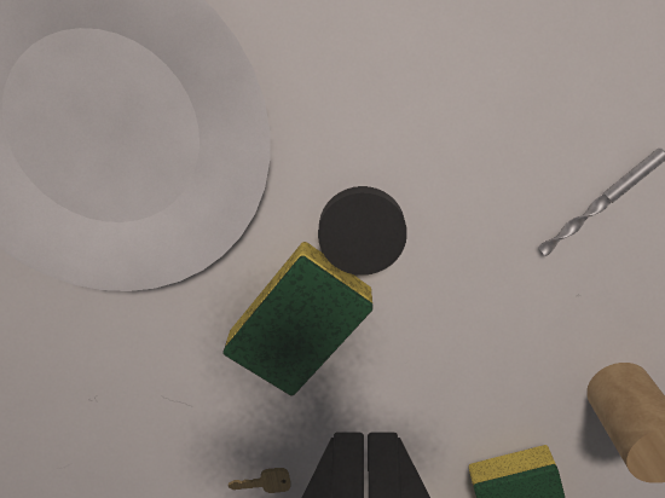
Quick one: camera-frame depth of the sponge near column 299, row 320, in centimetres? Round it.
37
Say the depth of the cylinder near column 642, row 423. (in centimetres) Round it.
36
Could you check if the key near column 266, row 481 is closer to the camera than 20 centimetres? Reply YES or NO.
NO.
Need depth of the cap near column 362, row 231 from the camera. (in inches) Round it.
14
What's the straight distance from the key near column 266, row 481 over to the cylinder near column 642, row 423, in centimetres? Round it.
27
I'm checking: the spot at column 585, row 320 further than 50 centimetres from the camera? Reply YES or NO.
NO.
